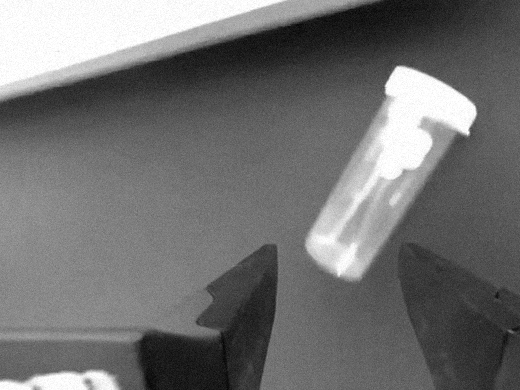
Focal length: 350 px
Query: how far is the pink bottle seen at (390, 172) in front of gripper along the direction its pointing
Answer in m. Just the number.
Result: 0.012
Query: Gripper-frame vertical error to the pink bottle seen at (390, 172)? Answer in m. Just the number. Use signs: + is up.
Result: 0.023
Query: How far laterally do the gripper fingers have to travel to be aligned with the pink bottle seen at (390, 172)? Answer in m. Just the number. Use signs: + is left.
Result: -0.017
